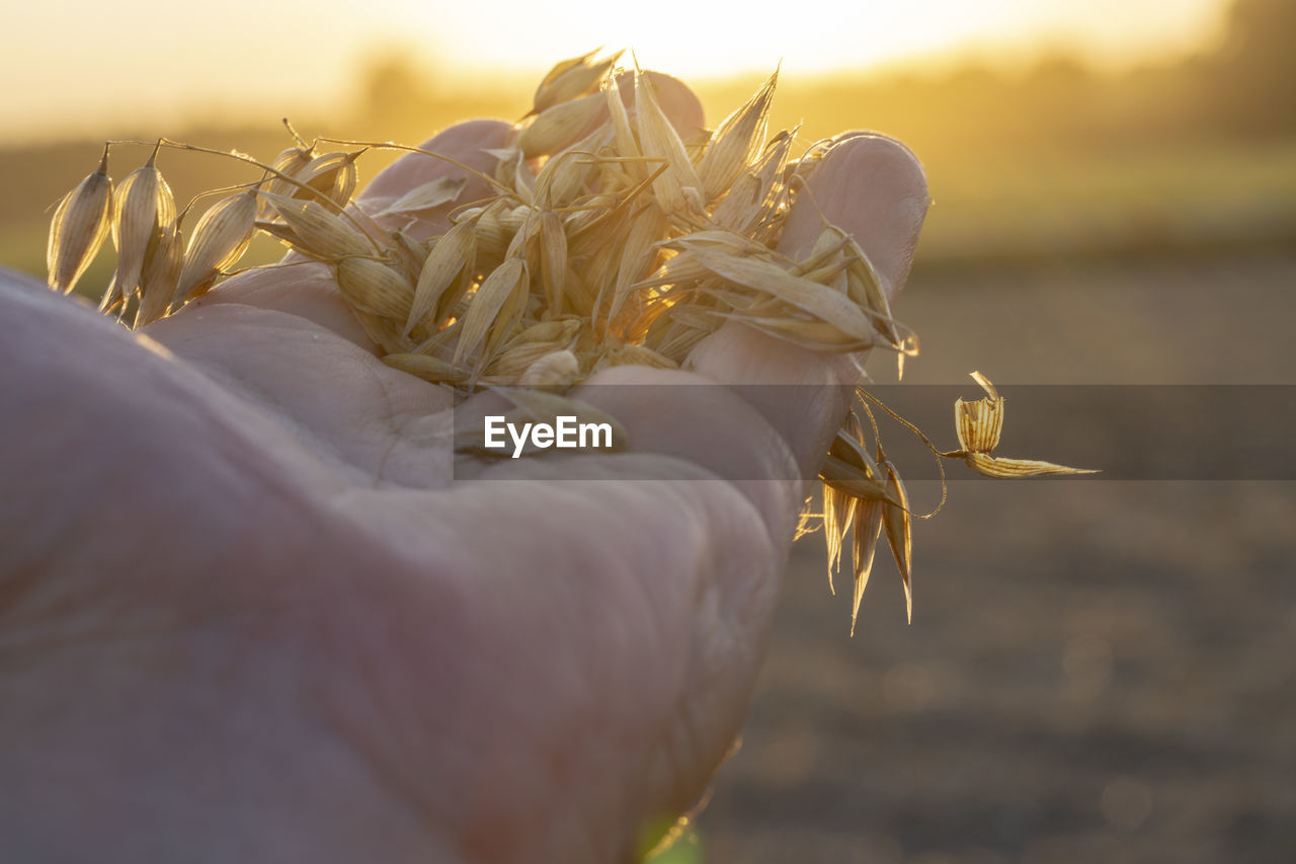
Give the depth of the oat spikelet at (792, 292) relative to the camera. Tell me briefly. Roughly 19.6 centimetres.
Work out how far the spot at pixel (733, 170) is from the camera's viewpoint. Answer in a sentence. The depth is 22.0 centimetres.
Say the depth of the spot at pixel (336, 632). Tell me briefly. Looks like 15.9 centimetres.
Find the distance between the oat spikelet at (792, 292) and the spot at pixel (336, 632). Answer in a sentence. The distance is about 7.4 centimetres.
